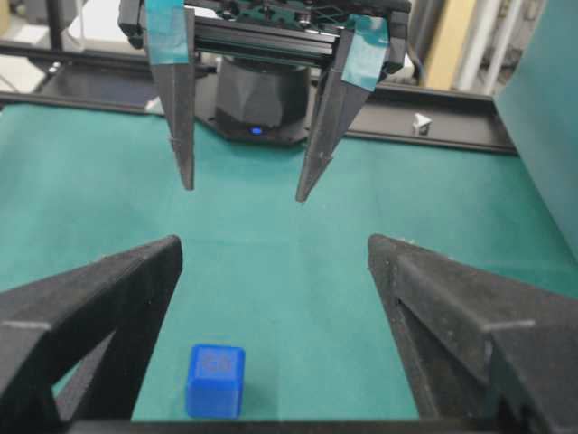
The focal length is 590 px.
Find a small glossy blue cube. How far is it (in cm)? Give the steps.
Pixel: (218, 366)
Opposite edges: (187, 380), (242, 384)
Size in the image = √((242 - 187)² + (384 - 380)²) = 55 px
Physical size ≈ 3.9 cm
Depth = focal length × physical size / size in the image = 590 × 3.9 / 55 = 41.8 cm
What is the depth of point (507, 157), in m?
0.786
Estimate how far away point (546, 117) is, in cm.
71.6
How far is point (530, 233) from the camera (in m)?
0.659
